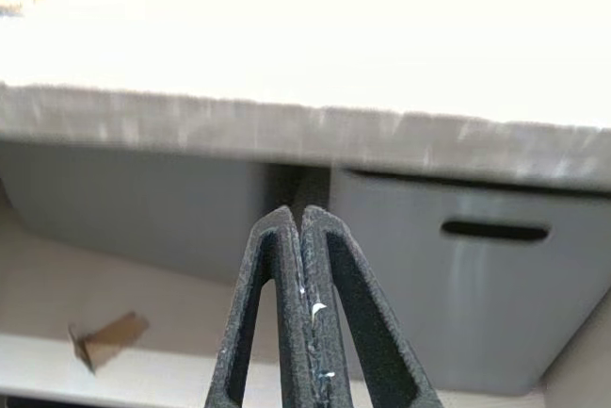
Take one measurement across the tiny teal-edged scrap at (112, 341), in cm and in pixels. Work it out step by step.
Real span: about 7.8 cm
Edges: (73, 351), (142, 335)
Apparent span = sqrt((142 - 73)^2 + (351 - 335)^2) = 71 px
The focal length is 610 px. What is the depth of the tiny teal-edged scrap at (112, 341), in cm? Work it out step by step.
Depth = focal length * real span / apparent span = 610 * 7.8 / 71 = 67.0 cm
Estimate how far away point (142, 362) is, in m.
0.68
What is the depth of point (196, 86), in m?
0.30
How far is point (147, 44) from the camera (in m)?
0.32
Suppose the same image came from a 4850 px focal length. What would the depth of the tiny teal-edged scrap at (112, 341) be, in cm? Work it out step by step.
Depth = focal length * real span / apparent span = 4850 * 7.8 / 71 = 532.8 cm
